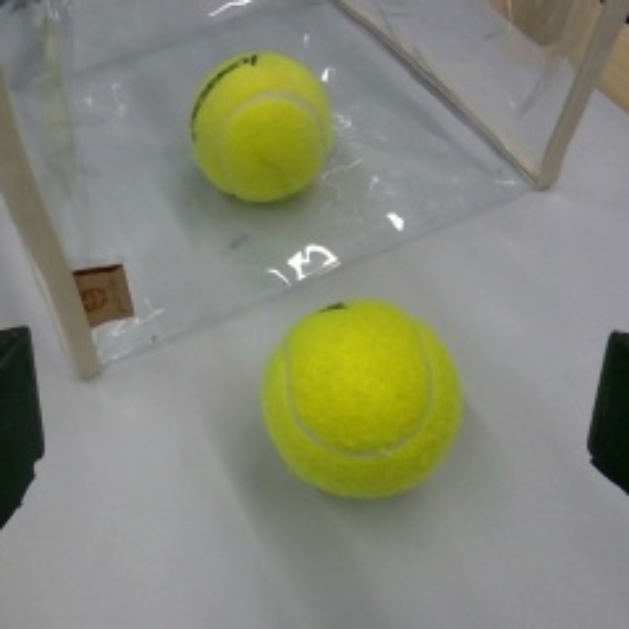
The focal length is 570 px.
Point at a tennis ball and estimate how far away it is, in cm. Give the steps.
Position in the image: (362, 381)
Edges: (263, 398), (459, 398)
Apparent span = 459 - 263 = 196 px
True span: about 6.1 cm
Depth = focal length * true span / apparent span = 570 * 6.1 / 196 = 17.7 cm
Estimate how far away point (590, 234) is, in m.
0.273
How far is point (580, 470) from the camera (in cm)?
21.4
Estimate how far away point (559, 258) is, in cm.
26.6
